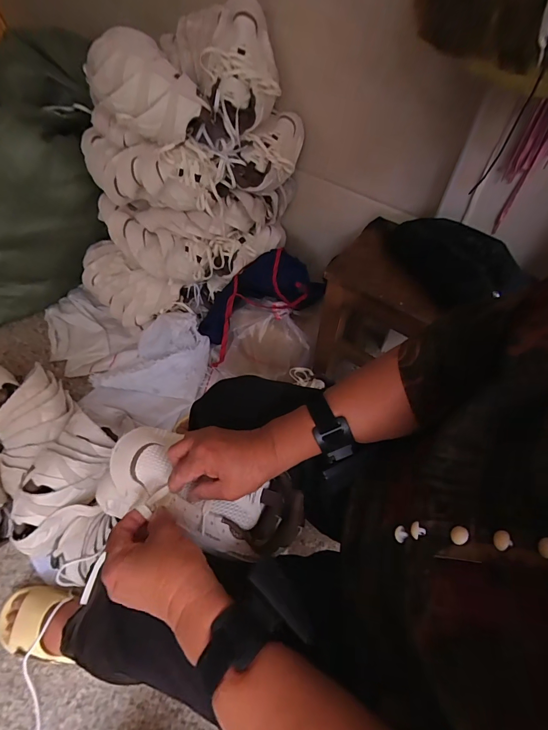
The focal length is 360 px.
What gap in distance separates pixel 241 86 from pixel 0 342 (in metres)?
0.972

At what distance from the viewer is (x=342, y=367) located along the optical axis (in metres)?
1.011

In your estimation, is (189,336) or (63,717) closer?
(63,717)

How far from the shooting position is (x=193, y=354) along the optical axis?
968 mm

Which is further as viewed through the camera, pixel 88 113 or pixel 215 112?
pixel 88 113

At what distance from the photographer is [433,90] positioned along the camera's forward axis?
23.68 inches

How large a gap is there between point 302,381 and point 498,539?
65.3 centimetres

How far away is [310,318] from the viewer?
34.52 inches

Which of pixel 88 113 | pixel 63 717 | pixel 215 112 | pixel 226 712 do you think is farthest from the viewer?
pixel 88 113

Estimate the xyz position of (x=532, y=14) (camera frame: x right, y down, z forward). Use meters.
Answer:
(0.270, -0.365, 0.377)

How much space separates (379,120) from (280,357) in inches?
20.79

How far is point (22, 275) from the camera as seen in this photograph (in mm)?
1020

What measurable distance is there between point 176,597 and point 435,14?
26.01 inches

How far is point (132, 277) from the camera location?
0.966m

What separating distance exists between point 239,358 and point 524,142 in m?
0.664

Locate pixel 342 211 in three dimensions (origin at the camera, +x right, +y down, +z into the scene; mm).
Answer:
(186, -417, 981)

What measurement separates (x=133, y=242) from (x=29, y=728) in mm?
913

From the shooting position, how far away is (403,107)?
2.129ft

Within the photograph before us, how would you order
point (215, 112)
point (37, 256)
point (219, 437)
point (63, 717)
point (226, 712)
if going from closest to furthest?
point (226, 712)
point (219, 437)
point (63, 717)
point (215, 112)
point (37, 256)

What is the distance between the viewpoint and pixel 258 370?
917 millimetres

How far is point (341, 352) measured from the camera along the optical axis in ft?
2.545

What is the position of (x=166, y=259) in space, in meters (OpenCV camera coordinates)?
(-0.253, -0.247, 0.847)

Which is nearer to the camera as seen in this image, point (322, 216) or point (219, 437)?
point (219, 437)
